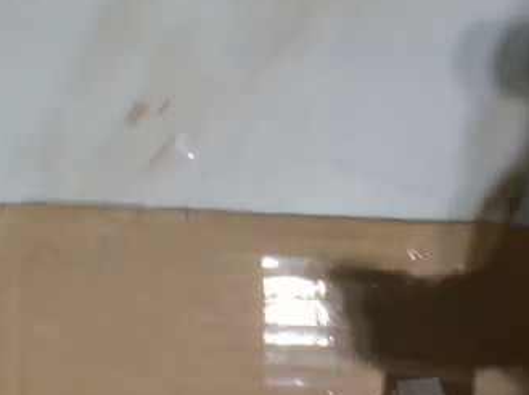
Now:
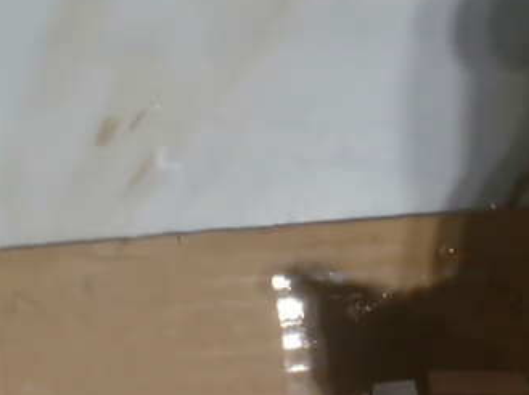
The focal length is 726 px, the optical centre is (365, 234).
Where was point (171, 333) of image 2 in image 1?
[170, 294]
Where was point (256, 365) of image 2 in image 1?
[241, 333]
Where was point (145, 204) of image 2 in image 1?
[162, 181]
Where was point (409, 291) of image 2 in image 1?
[380, 284]
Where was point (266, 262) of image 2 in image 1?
[260, 244]
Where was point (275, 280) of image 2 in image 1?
[265, 260]
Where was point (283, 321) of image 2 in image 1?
[268, 297]
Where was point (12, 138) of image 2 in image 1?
[54, 110]
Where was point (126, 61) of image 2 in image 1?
[161, 56]
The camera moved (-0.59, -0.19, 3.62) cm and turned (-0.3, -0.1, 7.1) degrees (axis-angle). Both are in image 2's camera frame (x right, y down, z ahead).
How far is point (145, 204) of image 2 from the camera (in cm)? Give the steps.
Same point in image 1: (162, 181)
Lens distortion: small
With the camera's turn undone = (162, 181) rotated by (0.3, 0.1, -7.1) degrees = (158, 203)
Parallax in x = 158 - 145 = 13 px
Pixels from centre = 158 - 365 = -207 px
Depth = (focal length * move right - pixels from centre * move ahead) / parallax = (726 * (-0.59) - (-207) * 3.62) / 13 = (-428.34 - (-749.34)) / 13 = 321 / 13 = 24.7 cm
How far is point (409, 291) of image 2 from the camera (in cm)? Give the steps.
Same point in image 1: (380, 284)
Lens distortion: small
With the camera's turn undone = (380, 284) rotated by (0.3, 0.1, -7.1) degrees = (387, 278)
Parallax in x = 387 - 409 = -22 px
Pixels from centre = 387 - 365 = 22 px
Depth = (focal length * move right - pixels from centre * move ahead) / parallax = (726 * (-0.59) - 22 * 3.62) / (-22) = (-428.34 - 79.64) / (-22) = -507.98 / (-22) = 23.1 cm
